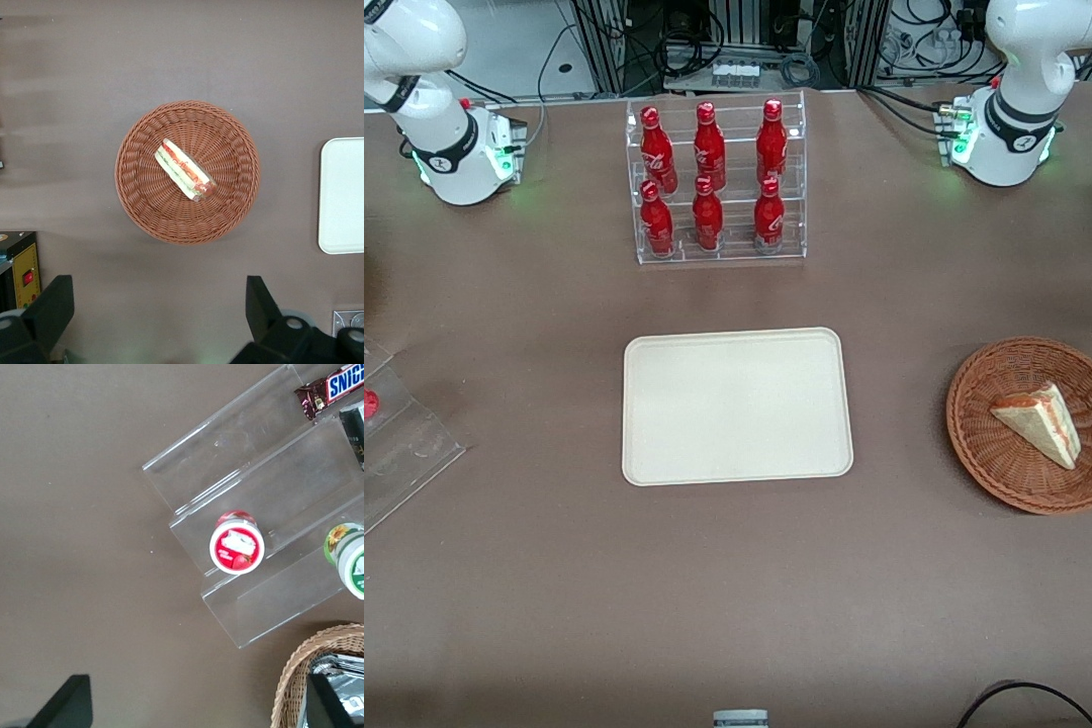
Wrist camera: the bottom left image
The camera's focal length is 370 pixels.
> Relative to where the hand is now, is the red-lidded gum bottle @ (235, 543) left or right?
Right.
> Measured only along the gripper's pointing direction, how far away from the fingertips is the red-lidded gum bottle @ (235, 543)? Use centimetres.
About 21.8 cm.
